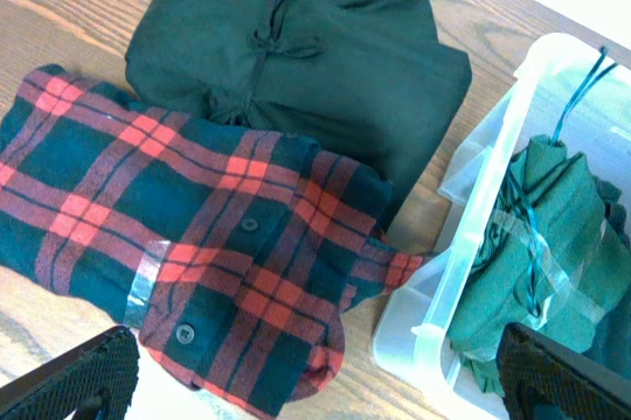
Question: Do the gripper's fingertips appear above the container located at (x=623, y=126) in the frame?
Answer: No

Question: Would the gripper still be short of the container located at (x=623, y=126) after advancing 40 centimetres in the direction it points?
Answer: No

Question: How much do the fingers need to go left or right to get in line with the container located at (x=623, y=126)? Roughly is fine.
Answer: 25 centimetres right

